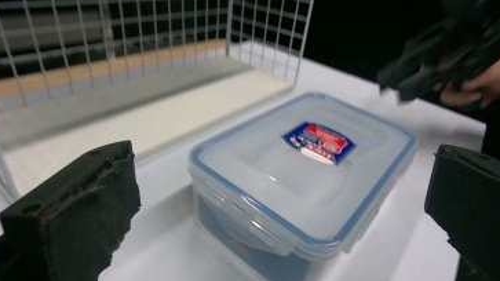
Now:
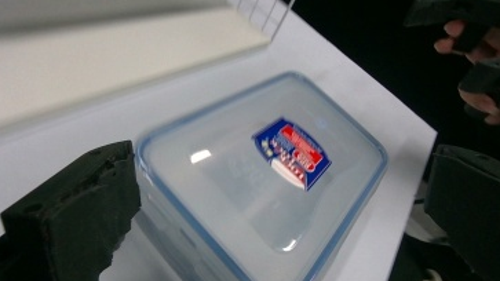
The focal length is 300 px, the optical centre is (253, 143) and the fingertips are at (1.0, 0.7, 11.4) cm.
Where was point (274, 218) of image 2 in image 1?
[310, 185]
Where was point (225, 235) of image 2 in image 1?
[269, 199]
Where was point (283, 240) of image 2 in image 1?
[320, 199]
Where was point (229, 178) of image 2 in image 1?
[266, 164]
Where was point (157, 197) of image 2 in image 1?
[214, 185]
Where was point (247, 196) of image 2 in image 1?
[283, 173]
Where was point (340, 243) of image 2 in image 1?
[380, 199]
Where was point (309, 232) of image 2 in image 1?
[344, 192]
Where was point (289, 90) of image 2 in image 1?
[310, 104]
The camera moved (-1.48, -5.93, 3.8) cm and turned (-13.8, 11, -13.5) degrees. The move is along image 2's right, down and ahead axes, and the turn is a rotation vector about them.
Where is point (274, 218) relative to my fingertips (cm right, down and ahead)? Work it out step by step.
Same point in image 1: (310, 185)
Lens distortion: small
Corrected for the turn = (310, 185) rotated by (13.8, -11, 13.5) degrees = (249, 118)
Parallax in y = 118 − 218 = -100 px
Pixels from centre = 118 − 143 = -25 px
Depth = (focal length × move down − pixels from centre × move ahead) ÷ parallax = (300 × (-5.93) − (-25) × 3.8) ÷ (-100) = (-1779 − (-95)) ÷ (-100) = -1684 ÷ (-100) = 16.8 cm
Right of the camera = (x − centre x) × depth ÷ focal length = (274 − 253) × 16.8 ÷ 300 = 1.2 cm
Down from the camera = (y − centre y) × depth ÷ focal length = (218 − 143) × 16.8 ÷ 300 = 4.2 cm
From the fingertips = (right, down, depth) − fingertips = (1.2, 4.2, 16.8) − (1.0, 0.7, 11.4) = (0.2, 3.5, 5.4) cm
Between the fingers? no
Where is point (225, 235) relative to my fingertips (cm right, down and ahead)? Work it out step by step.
Same point in image 1: (269, 199)
Lens distortion: small
Corrected for the turn = (269, 199) rotated by (13.8, -11, 13.5) degrees = (207, 122)
Parallax in y = 122 − 235 = -113 px
Pixels from centre = 122 − 143 = -21 px
Depth = (focal length × move down − pixels from centre × move ahead) ÷ parallax = (300 × (-5.93) − (-21) × 3.8) ÷ (-113) = (-1779 − (-79.8)) ÷ (-113) = -1699.2 ÷ (-113) = 15.0 cm
Right of the camera = (x − centre x) × depth ÷ focal length = (225 − 253) × 15.0 ÷ 300 = -1.4 cm
Down from the camera = (y − centre y) × depth ÷ focal length = (235 − 143) × 15.0 ÷ 300 = 4.6 cm
From the fingertips = (right, down, depth) − fingertips = (-1.4, 4.6, 15.0) − (1.0, 0.7, 11.4) = (-2.4, 3.9, 3.6) cm
Between the fingers? no
